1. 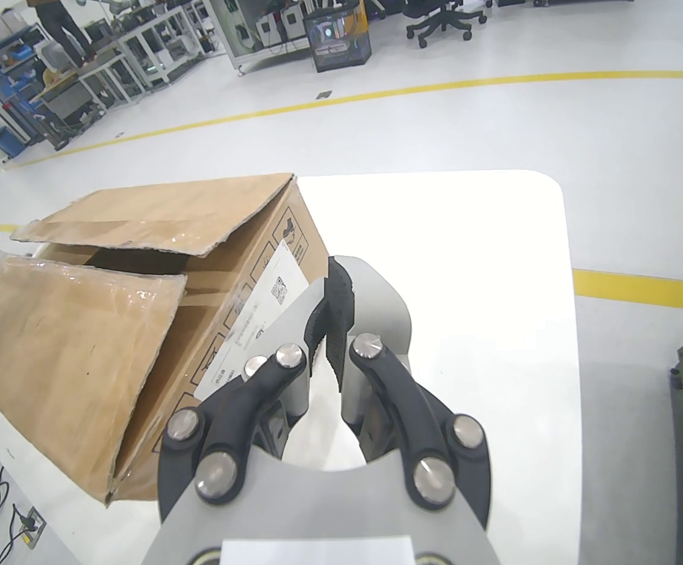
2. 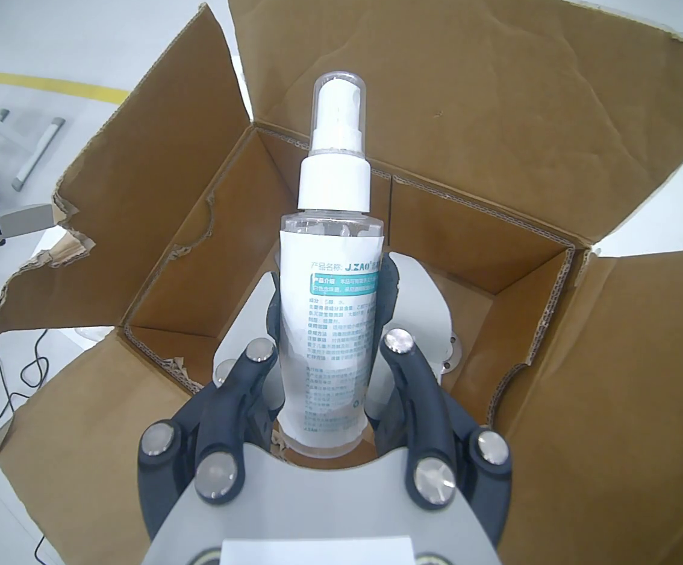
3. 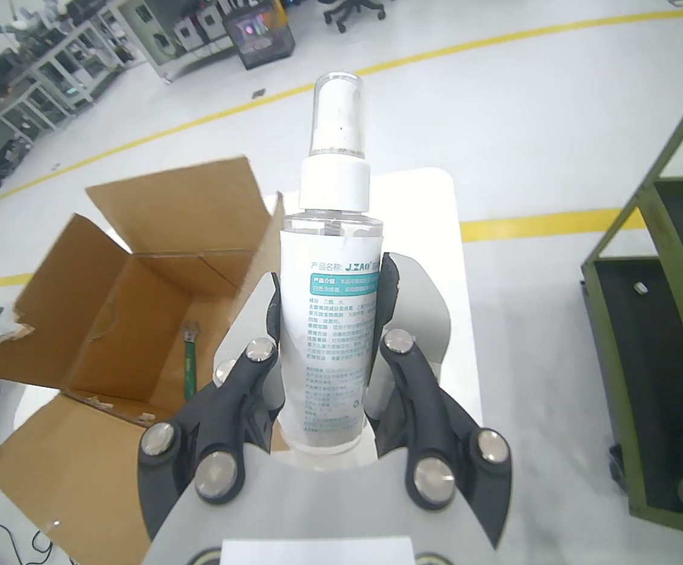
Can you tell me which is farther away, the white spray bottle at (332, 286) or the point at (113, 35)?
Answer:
The point at (113, 35).
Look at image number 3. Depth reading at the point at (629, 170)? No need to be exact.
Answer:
Around 1111 millimeters.
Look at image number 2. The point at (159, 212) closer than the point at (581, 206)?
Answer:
No.
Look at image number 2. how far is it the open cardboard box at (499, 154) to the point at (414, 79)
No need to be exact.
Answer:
Around 70 millimeters.
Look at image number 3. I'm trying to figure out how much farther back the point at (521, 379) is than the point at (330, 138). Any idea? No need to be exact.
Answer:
Around 771 millimeters.
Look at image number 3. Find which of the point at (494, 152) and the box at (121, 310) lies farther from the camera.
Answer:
The point at (494, 152).
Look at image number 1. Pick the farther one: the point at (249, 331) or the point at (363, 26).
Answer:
The point at (363, 26).
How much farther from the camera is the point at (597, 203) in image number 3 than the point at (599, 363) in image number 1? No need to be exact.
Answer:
340 millimeters.
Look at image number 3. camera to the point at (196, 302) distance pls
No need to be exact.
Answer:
Around 586 millimeters.
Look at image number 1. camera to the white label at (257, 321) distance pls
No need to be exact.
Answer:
Around 196 millimeters.
